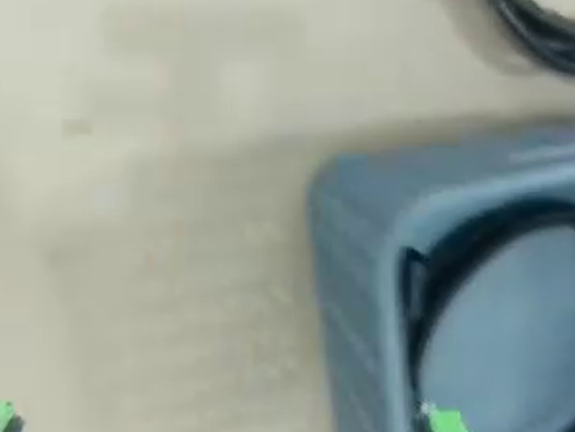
1. Which is closer to where the photo was taken from, the surface at (x=413, y=386) or the surface at (x=2, y=81)?
The surface at (x=2, y=81).
2. Okay, how far behind the surface at (x=374, y=179) does the surface at (x=275, y=70) sit? (Unit: cm)
Approx. 4.4 cm.
3. Estimate the camera's range to the surface at (x=229, y=281). (Unit: cm)
Approx. 32.1 cm.
4. From this vantage point, how far off is the surface at (x=574, y=120)? (Unit: cm)
Approx. 33.9 cm.
5. So how far away from us is the surface at (x=296, y=89) in this picture? (Unit: cm)
Approx. 30.8 cm.
